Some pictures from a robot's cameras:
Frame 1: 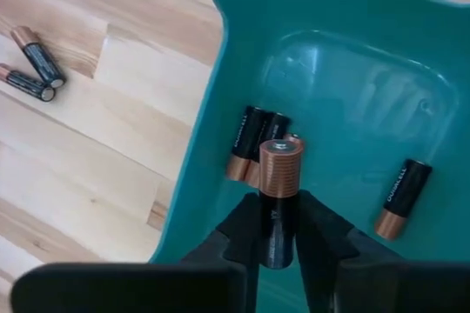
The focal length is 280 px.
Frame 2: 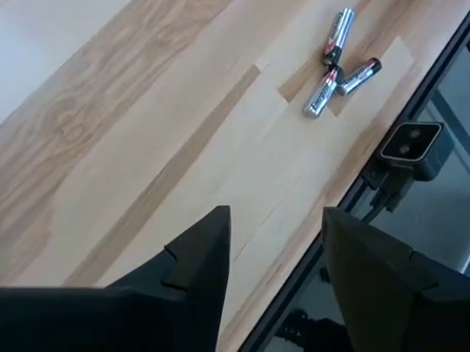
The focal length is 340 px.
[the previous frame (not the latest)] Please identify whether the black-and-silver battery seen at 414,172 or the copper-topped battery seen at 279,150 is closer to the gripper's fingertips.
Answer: The copper-topped battery.
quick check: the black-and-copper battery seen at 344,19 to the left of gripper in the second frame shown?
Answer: No.
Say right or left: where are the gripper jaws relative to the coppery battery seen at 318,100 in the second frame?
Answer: Left.
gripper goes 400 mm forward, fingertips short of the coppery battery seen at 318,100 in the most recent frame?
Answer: No.
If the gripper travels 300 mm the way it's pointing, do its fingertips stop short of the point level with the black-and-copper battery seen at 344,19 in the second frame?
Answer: No.
